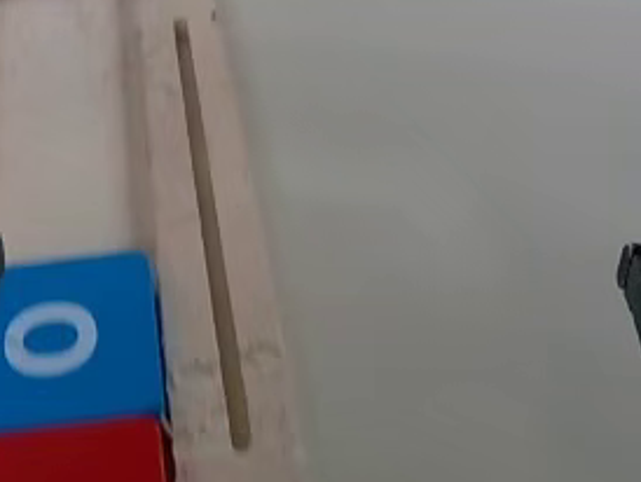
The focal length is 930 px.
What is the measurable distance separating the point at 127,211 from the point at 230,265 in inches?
1.01

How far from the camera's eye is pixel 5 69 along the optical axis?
188 mm

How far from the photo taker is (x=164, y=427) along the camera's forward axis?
12.6cm

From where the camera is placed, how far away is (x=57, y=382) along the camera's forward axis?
12.6 cm

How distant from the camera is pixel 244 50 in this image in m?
0.197

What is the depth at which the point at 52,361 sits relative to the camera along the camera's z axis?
0.128 metres

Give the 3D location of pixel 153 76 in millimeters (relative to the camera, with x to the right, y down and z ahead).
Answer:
(-34, -33, 183)

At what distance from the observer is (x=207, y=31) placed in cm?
19.4

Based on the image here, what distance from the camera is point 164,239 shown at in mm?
152

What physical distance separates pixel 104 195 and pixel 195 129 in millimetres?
21

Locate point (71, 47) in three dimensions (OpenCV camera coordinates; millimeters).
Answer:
(-53, -41, 193)

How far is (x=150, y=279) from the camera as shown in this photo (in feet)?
0.469

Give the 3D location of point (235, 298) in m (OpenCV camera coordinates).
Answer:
(-0.014, 0.009, 0.146)

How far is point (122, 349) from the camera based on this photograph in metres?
0.131
